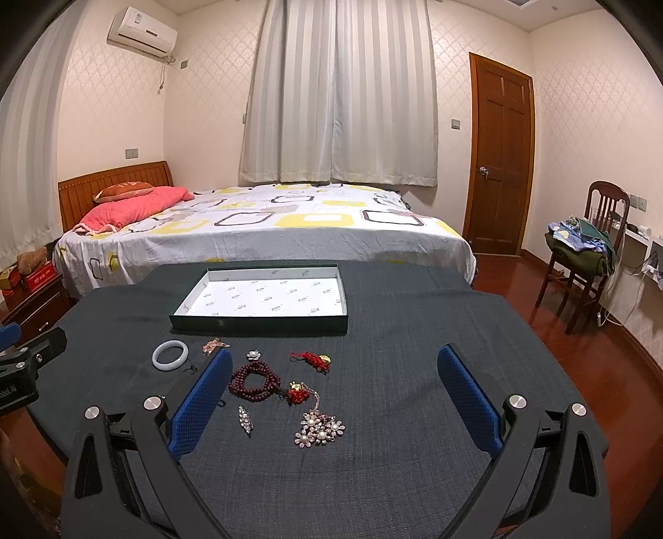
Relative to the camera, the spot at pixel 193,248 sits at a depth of 76.7 cm.
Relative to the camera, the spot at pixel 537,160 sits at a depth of 177.2 cm.
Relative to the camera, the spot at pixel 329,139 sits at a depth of 182.8 cm.
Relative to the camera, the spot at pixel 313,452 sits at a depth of 22.7 cm.
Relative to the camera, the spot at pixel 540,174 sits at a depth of 178.9 cm.
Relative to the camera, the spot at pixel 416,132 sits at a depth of 176.8 cm.
